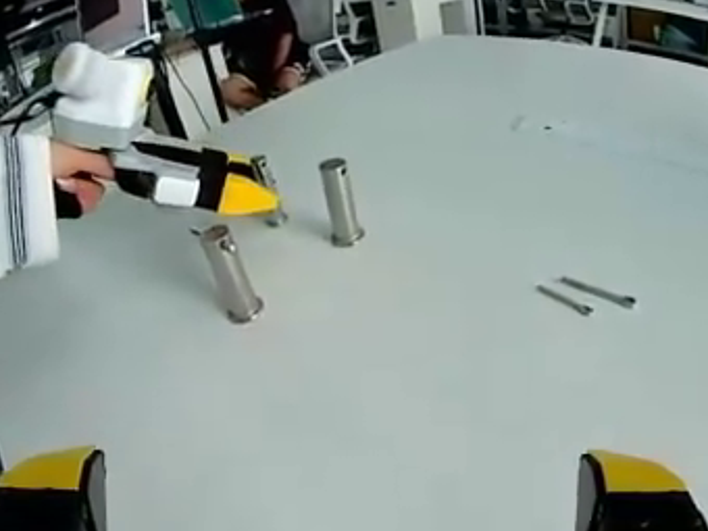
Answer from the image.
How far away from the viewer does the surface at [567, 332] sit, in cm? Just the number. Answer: 23.1
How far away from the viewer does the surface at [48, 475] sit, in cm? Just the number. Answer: 8.2
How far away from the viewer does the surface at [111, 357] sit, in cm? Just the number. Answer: 27.6
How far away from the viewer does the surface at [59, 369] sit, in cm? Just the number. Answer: 27.1
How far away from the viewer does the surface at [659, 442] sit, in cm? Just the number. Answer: 16.3
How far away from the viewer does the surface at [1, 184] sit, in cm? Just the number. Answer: 22.9
